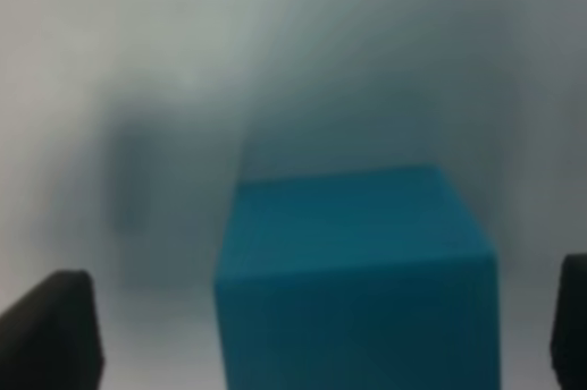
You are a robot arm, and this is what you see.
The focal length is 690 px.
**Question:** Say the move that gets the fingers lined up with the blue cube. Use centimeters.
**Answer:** Right 0.5 centimeters, then up 1.5 centimeters.

